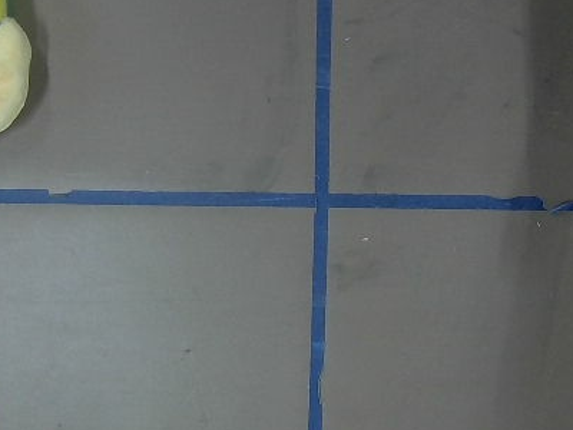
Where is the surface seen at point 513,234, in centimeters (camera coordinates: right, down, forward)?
(15.9, 1.4, 46.2)

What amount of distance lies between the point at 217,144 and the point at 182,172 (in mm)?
31

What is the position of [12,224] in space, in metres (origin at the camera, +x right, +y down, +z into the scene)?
(-0.194, 0.007, 0.469)

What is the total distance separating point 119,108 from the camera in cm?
45.9

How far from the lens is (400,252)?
0.464m

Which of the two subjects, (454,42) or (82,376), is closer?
(454,42)

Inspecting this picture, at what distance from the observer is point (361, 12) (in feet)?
1.472

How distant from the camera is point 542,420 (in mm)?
475

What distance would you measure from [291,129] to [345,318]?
0.455 ft

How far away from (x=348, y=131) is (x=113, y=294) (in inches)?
7.95

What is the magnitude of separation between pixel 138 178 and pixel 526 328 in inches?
11.58

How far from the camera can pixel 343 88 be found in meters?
0.454

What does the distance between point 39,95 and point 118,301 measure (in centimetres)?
15.3

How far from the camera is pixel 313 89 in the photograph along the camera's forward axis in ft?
1.490

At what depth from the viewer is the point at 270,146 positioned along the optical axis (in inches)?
18.06

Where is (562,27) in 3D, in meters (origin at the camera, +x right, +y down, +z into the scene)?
(0.185, -0.125, 0.447)

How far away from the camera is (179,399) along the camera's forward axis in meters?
0.478

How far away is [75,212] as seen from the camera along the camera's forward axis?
467 mm

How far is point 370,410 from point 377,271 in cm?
10.3
